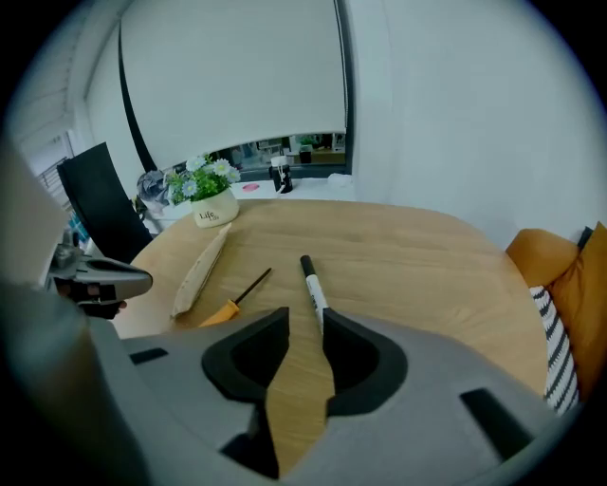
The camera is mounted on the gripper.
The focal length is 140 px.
Query: distance camera the marker at pixel 313,289
Result: Around 17.3 centimeters
Query: Which object has the greater depth, pixel 266,270 or pixel 361,218?
Result: Pixel 361,218
Query: Pixel 412,152 — depth?
Result: Around 33.8 centimeters
Query: Pixel 428,212 and pixel 423,172: which of them is farther from the lens?
Result: Pixel 423,172
Query: At what distance from the camera does pixel 321,329 appear?
Result: Around 14.5 centimeters
Query: I want to know how far pixel 355,205 is from the camera.
Result: Around 35.4 centimeters
